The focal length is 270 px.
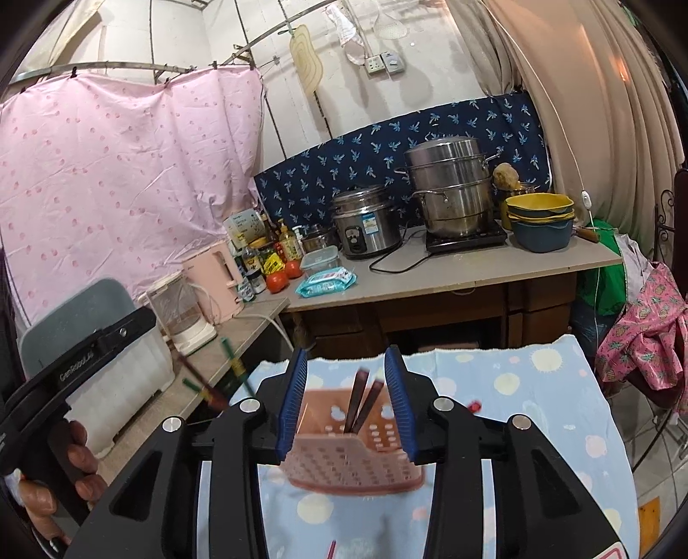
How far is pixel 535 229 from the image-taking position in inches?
23.99

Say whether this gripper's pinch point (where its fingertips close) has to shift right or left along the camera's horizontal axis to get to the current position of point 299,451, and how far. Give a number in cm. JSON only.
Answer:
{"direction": "left", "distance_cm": 5.0}

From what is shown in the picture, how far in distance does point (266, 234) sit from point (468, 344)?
1.094 m

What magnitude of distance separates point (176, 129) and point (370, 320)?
1.184m

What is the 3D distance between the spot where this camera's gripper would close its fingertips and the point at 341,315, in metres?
0.812

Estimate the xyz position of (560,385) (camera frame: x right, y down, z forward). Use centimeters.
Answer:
(33.7, 15.2, 29.6)

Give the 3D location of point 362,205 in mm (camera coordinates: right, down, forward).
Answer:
(63, -313, 966)

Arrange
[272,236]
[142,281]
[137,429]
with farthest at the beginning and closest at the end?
1. [272,236]
2. [142,281]
3. [137,429]

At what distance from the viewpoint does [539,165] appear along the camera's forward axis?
0.787 meters

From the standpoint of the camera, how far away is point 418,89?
977mm

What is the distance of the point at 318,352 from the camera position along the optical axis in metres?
1.043

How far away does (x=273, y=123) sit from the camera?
1.245 metres

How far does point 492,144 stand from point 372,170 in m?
0.573

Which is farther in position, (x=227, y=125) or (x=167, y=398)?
(x=227, y=125)

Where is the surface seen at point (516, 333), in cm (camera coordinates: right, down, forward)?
(60.4, 15.7, 79.5)

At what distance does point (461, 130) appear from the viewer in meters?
0.923

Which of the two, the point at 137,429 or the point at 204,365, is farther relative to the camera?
the point at 204,365

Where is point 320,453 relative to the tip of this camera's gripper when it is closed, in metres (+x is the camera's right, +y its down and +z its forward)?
(-0.027, 0.132, 0.106)

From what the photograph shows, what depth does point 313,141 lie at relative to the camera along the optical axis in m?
1.244

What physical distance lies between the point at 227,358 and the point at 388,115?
122.7 cm

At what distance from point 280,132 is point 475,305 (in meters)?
1.296

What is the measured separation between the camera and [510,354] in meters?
0.404

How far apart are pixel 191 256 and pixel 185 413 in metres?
0.516

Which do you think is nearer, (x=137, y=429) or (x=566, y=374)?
(x=566, y=374)

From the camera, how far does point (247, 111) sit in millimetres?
1119

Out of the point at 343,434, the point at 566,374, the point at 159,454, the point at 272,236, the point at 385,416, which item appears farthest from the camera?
the point at 272,236

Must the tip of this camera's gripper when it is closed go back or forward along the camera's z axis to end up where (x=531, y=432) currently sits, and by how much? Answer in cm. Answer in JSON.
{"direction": "back", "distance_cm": 7.3}
